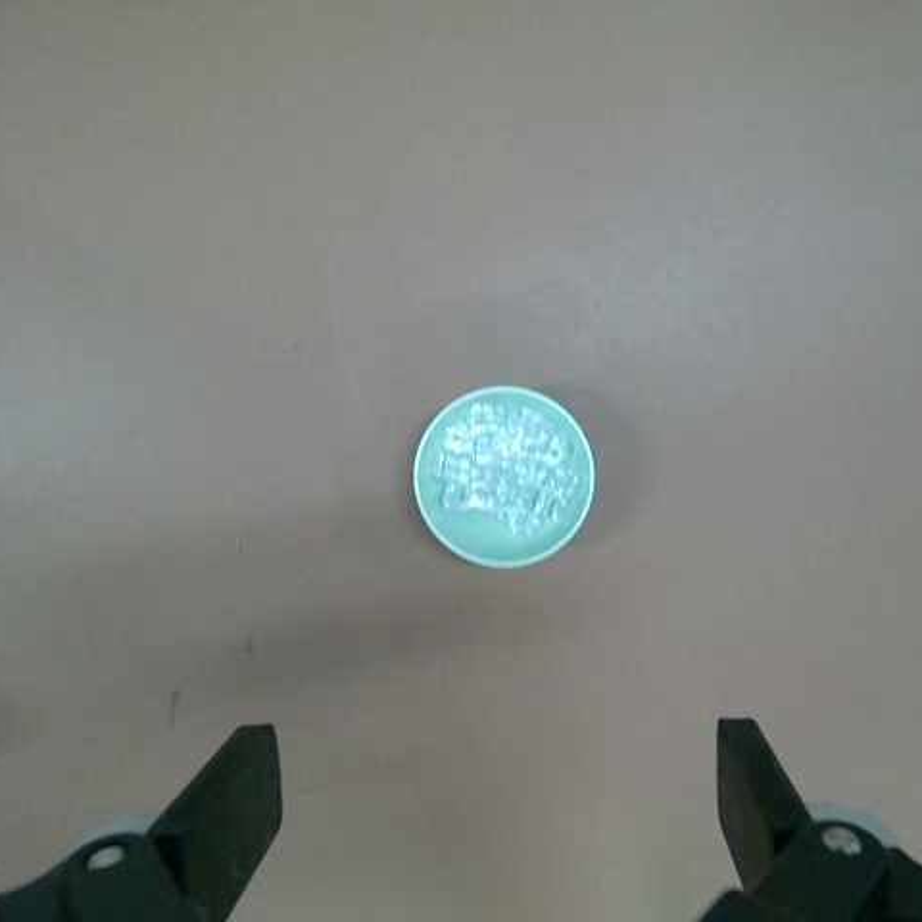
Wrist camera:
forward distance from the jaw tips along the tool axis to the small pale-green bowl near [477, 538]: 41.5 cm
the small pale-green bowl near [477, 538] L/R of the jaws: Left
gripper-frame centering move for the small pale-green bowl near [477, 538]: Left: 4.0 cm; down: 4.7 cm
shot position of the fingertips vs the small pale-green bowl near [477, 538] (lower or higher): Lower
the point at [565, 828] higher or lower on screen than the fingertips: Lower
